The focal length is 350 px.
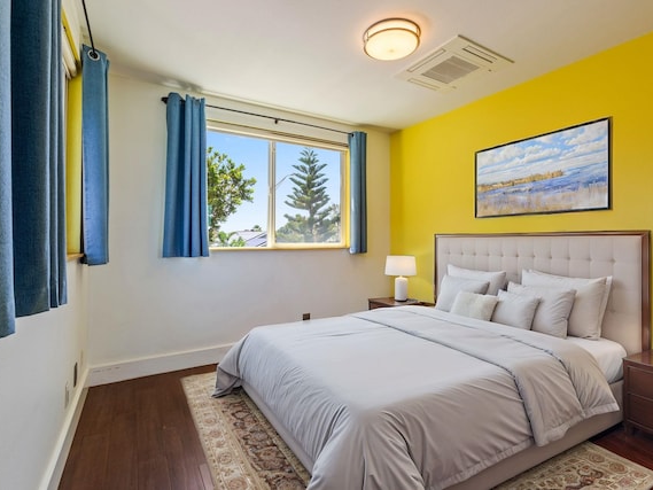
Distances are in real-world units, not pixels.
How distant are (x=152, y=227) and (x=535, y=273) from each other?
3446mm

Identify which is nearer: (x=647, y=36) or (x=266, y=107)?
(x=647, y=36)

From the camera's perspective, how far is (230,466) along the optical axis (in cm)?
190

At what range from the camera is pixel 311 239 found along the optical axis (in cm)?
426

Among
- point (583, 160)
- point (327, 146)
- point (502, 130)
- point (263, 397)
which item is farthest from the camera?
point (327, 146)

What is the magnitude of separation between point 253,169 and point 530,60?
2.76 m

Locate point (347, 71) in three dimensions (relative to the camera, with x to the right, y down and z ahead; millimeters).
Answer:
(180, -1502, 3007)

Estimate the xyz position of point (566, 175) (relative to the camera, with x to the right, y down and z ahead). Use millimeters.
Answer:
(1998, -584, 2862)

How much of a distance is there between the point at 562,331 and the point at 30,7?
10.1 feet

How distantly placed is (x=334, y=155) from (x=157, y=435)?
3.44 metres

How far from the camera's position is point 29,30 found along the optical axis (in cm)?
78

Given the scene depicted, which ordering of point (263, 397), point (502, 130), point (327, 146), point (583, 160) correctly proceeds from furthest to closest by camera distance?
point (327, 146), point (502, 130), point (583, 160), point (263, 397)

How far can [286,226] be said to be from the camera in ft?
13.4

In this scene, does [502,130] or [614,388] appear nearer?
[614,388]

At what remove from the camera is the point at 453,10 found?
219 centimetres

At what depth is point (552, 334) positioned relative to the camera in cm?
244

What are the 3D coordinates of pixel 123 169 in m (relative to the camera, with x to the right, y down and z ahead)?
(-1.83, -0.68, 3.16)

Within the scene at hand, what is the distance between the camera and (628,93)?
2.51m

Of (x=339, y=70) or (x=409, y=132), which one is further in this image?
(x=409, y=132)

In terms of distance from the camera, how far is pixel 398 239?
15.2ft

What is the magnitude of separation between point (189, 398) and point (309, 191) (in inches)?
100

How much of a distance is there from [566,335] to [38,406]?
311 cm

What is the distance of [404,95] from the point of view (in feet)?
11.4
